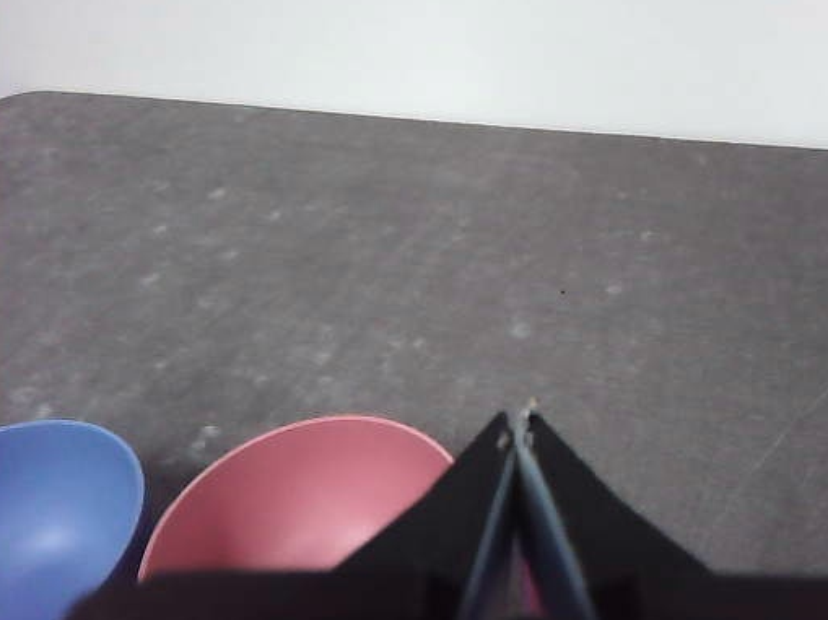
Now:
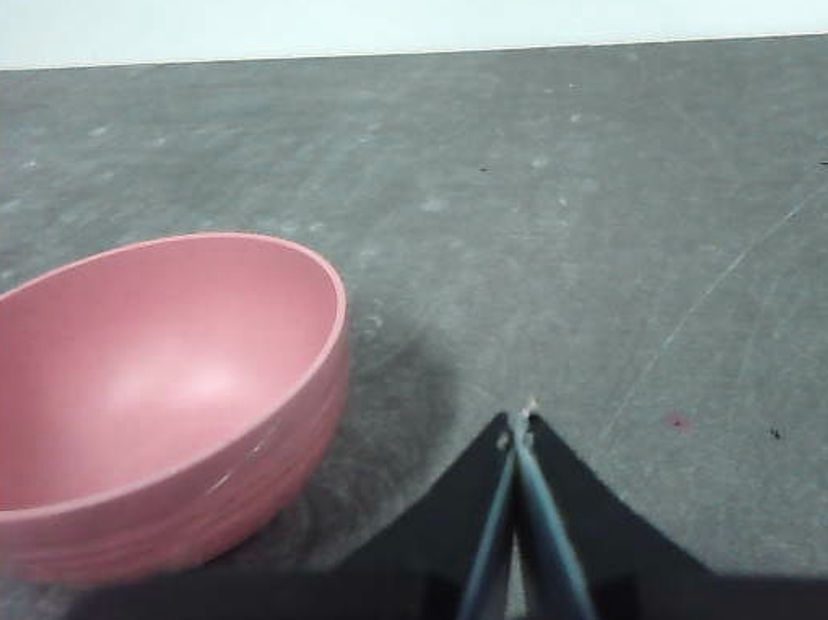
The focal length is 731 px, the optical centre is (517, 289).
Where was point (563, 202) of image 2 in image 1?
[633, 343]
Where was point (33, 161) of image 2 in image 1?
[164, 226]
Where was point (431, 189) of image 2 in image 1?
[518, 310]
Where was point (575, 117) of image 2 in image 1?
[645, 235]
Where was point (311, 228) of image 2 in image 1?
[416, 345]
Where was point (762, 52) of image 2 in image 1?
[823, 171]
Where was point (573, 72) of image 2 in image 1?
[646, 173]
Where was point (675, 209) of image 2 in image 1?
[732, 366]
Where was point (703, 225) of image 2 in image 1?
[755, 390]
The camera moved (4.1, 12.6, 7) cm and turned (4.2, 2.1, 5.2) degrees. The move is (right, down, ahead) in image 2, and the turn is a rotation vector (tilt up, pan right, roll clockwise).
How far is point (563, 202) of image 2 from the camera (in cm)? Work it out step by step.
Same point in image 1: (633, 343)
Lens distortion: small
Without the rotation = (633, 343) rotated by (-4.2, -2.1, -5.2) degrees = (613, 387)
Disparity in y = 387 - 202 = 185 px
Pixels from centre = 387 - 289 = 98 px
Depth = (focal length * move down - pixels from centre * move ahead) / disparity = (731 * 12.6 - 98 * 7) / 185 = (9210.6 - 686) / 185 = 8524.6 / 185 = 46.1 cm
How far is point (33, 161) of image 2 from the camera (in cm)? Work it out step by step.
Same point in image 1: (164, 226)
Lens distortion: small
Without the rotation = (164, 226) rotated by (-4.2, -2.1, -5.2) degrees = (129, 313)
Disparity in y = 313 - 161 = 152 px
Pixels from centre = 313 - 289 = 24 px
Depth = (focal length * move down - pixels from centre * move ahead) / disparity = (731 * 12.6 - 24 * 7) / 152 = (9210.6 - 168) / 152 = 9042.6 / 152 = 59.5 cm
